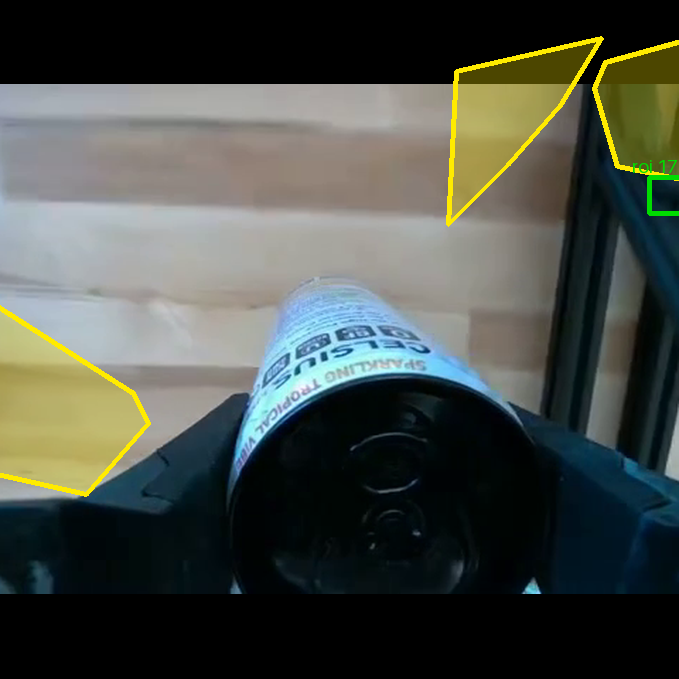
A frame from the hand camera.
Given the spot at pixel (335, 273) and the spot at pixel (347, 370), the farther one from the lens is the spot at pixel (335, 273).
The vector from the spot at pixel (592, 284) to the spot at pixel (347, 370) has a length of 22.1 centimeters.
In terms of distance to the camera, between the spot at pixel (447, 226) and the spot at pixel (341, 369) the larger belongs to the spot at pixel (447, 226).
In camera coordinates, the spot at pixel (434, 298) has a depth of 26.4 centimeters.
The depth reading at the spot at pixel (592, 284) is 25.0 centimeters.
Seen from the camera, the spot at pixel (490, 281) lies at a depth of 26.4 centimeters.
